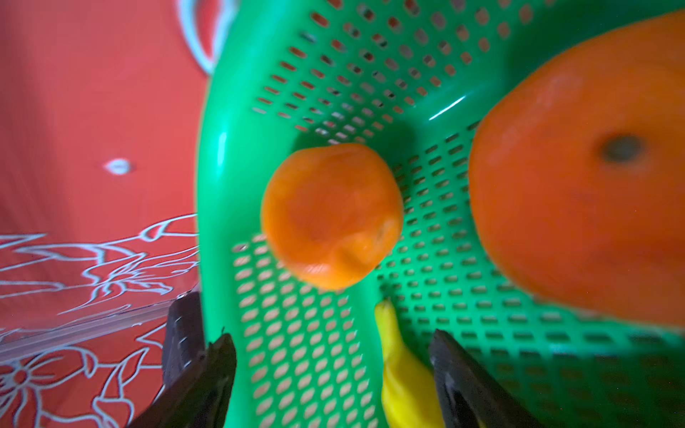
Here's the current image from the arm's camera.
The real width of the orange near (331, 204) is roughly 2.7 inches.
